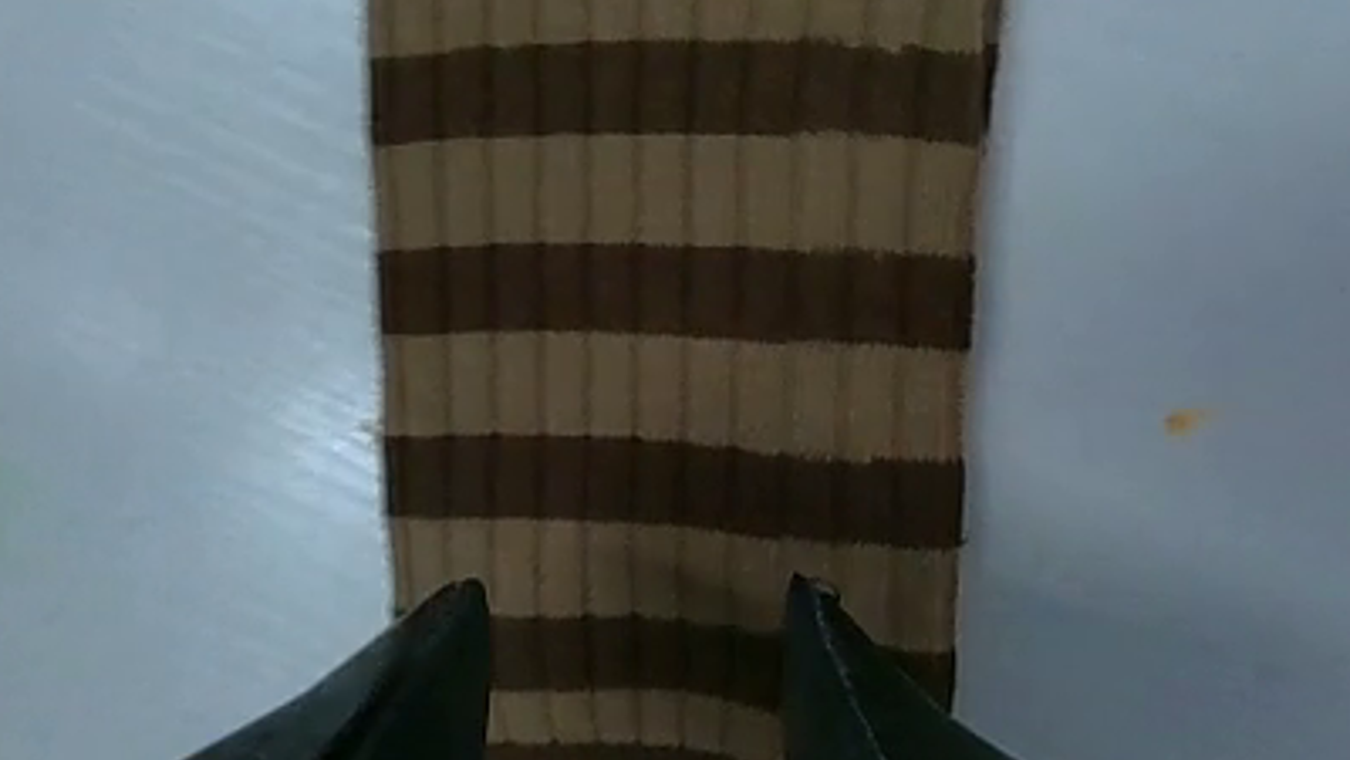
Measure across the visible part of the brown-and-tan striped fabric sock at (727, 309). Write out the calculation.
True span ≈ 7.7 cm
Opposite edges: (383, 309), (970, 309)
Span in pixels = 970 - 383 = 587 px
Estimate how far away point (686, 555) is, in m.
0.176
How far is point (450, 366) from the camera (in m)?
0.179
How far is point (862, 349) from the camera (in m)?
0.166
